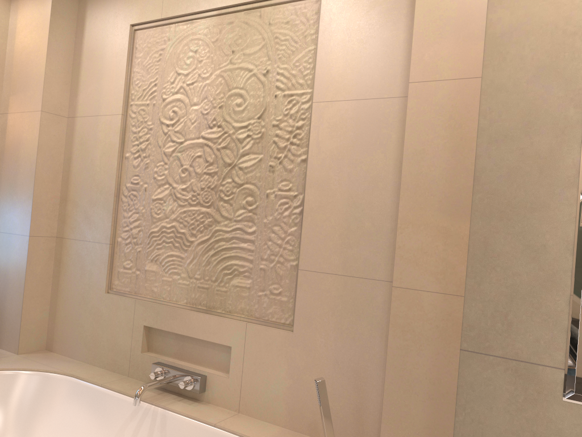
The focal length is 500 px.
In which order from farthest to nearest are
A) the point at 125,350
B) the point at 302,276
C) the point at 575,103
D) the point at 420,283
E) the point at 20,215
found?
the point at 20,215 → the point at 125,350 → the point at 302,276 → the point at 420,283 → the point at 575,103

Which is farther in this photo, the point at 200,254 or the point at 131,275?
the point at 131,275

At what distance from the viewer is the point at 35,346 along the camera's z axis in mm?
2622

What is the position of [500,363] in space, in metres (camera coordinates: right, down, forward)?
(0.29, 0.20, 0.70)

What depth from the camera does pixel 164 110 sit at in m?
2.37

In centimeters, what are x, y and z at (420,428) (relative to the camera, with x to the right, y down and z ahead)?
(38, 62, 150)

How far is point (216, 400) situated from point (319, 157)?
1080 mm

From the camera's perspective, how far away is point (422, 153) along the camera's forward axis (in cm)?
155

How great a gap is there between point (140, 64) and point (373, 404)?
1882 mm

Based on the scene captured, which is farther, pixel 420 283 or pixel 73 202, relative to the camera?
pixel 73 202

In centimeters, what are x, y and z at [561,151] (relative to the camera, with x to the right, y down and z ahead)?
(36, -9, 68)

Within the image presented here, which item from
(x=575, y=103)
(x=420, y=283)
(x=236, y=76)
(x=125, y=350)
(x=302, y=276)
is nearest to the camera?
(x=575, y=103)

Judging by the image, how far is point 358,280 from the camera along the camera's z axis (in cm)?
179

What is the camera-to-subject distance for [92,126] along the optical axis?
2.58 m

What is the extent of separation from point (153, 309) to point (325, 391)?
1007mm

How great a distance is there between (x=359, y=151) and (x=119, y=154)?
50.4 inches

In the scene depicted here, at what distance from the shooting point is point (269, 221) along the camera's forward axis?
6.64 ft

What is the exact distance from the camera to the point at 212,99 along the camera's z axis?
7.29 feet

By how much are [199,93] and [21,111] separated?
108 centimetres

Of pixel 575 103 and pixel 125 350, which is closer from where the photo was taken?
pixel 575 103

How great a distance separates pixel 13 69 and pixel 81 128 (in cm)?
53

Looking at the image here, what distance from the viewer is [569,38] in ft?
2.23

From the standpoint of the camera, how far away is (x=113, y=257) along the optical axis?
248 centimetres
